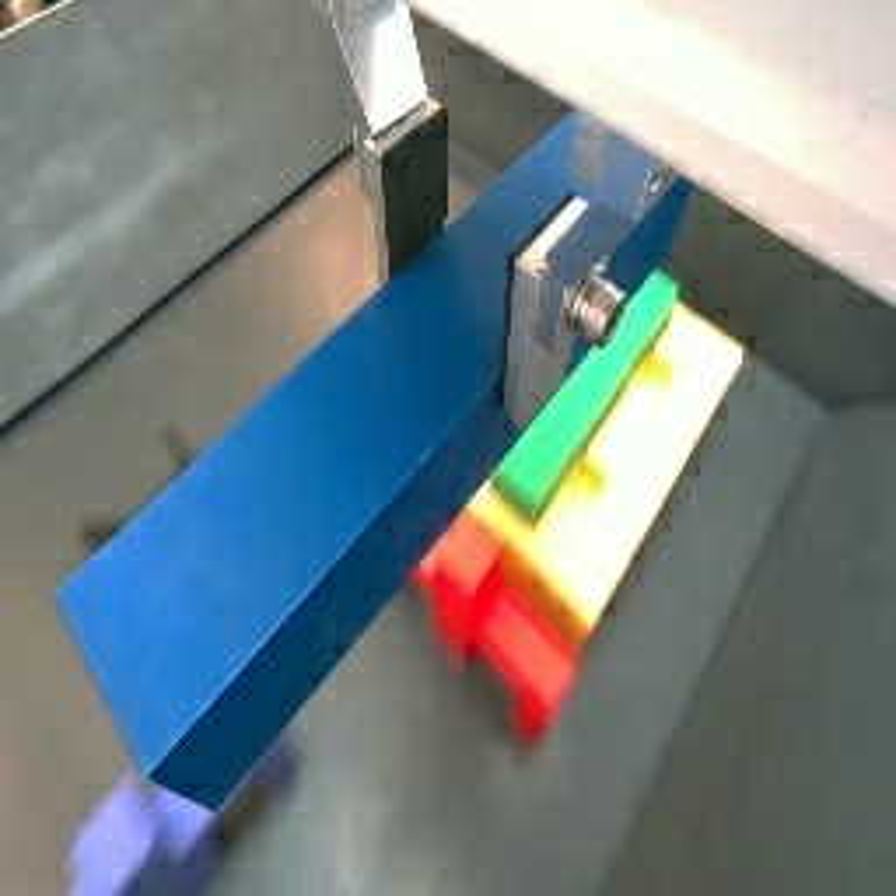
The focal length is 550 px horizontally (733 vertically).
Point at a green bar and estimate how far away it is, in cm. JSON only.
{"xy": [544, 456], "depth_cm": 37.2}
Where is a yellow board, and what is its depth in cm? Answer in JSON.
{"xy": [586, 540], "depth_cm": 37.6}
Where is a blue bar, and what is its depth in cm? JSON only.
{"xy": [229, 603], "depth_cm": 10.4}
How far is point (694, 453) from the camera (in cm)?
46.8
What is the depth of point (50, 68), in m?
0.490
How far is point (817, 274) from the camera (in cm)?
44.0
